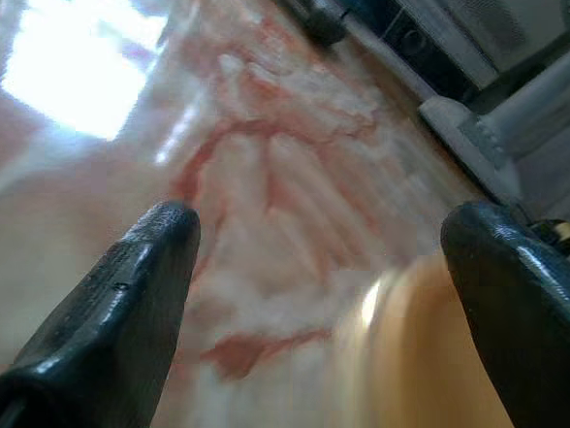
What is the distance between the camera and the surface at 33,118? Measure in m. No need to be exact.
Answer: Maybe 0.15 m.
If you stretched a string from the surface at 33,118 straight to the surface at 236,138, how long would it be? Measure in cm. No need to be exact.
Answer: The distance is about 11 cm.
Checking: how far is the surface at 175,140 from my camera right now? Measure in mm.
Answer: 192 mm or so.
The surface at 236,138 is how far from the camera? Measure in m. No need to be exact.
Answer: Looks like 0.23 m.
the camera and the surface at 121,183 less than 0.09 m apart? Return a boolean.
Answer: false
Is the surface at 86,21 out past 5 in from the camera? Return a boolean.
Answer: true
